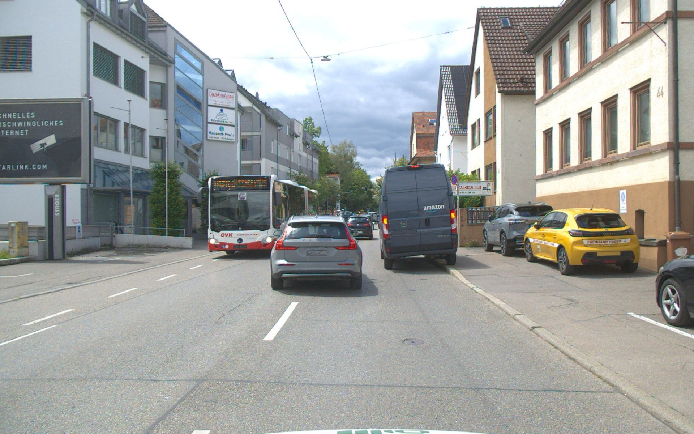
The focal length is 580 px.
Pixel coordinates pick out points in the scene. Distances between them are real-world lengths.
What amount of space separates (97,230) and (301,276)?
17.1 meters

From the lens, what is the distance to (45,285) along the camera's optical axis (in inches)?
541

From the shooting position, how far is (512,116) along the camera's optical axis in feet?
96.3

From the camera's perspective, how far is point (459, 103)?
46806 millimetres

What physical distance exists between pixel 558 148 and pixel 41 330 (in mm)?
17933

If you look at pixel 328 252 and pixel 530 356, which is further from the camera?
pixel 328 252

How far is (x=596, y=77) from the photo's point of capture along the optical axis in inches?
698

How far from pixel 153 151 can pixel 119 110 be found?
615 centimetres

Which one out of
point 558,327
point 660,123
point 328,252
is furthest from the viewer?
point 660,123

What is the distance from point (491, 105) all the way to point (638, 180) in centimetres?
1741

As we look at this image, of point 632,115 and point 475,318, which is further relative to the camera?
point 632,115

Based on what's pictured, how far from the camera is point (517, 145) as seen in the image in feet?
96.2

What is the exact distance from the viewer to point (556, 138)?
21350 millimetres

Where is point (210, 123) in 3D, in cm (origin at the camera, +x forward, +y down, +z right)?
(3814, -562, -932)

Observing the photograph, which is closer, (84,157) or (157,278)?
(157,278)

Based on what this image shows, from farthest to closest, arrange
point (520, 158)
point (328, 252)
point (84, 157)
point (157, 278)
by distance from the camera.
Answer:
point (520, 158) → point (84, 157) → point (157, 278) → point (328, 252)

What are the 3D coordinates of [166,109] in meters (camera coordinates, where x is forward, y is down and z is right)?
(36.77, -6.27, -11.73)

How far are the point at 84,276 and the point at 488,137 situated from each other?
2365 centimetres

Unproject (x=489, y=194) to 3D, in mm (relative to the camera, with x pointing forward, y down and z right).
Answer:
(29830, -916, 6971)

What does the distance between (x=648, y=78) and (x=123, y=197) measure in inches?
1006

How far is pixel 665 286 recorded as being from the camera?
8.19 metres

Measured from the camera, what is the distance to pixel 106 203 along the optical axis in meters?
29.7

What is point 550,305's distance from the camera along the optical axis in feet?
32.0
